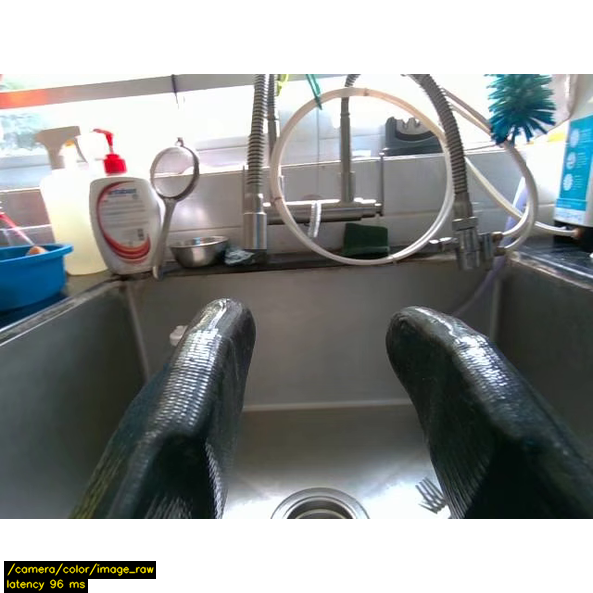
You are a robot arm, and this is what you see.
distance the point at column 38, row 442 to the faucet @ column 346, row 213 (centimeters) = 42.6
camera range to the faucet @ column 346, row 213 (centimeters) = 49.7
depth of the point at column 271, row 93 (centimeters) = 47.4
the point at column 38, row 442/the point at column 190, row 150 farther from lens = point at column 190, row 150
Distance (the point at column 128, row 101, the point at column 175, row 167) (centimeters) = 11.8
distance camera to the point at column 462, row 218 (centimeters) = 37.0
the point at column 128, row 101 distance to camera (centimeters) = 53.5
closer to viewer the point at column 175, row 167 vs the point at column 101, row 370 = point at column 101, row 370
